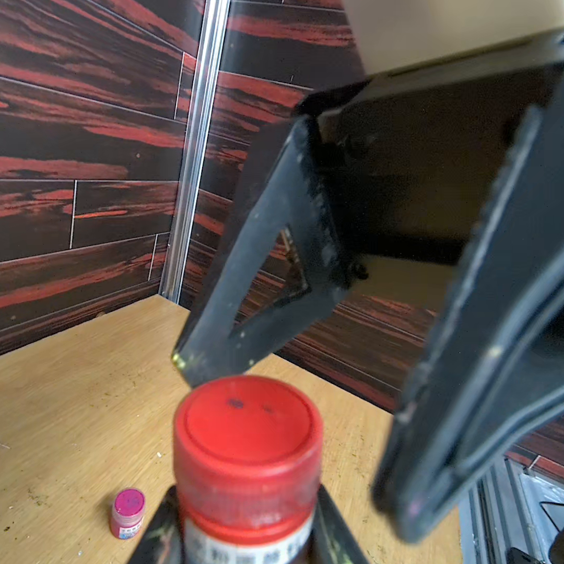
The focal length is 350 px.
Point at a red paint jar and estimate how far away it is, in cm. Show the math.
Location: (249, 427)
Edges: (177, 491), (317, 491)
Apparent size = 317 - 177 = 140 px
Physical size ~ 2.9 cm
Depth = focal length * physical size / apparent size = 350 * 2.9 / 140 = 7.2 cm
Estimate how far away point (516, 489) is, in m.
0.575
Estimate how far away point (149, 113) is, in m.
0.628
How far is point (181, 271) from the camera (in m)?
0.858
